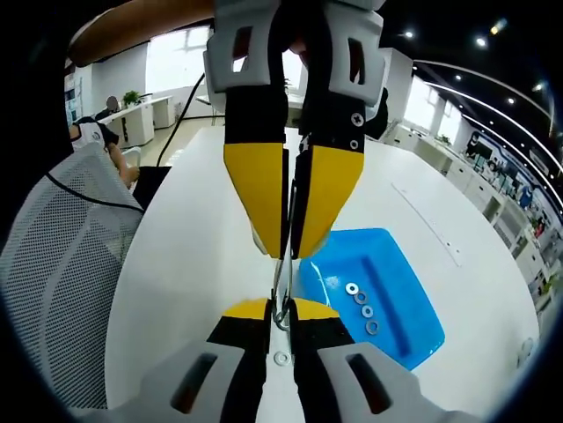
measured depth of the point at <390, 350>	139 millimetres
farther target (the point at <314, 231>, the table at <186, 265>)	the table at <186, 265>
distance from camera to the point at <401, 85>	2899 millimetres
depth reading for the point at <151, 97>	2877 millimetres
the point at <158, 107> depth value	2730 millimetres
